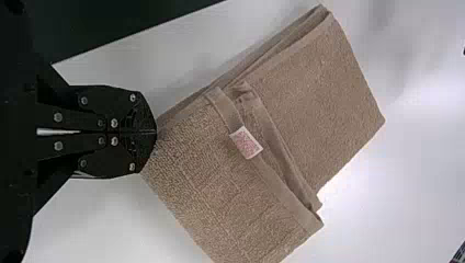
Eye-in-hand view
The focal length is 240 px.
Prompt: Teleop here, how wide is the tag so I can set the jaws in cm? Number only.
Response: 1.7

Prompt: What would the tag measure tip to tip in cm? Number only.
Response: 2.9

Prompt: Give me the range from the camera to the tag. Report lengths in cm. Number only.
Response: 21.8

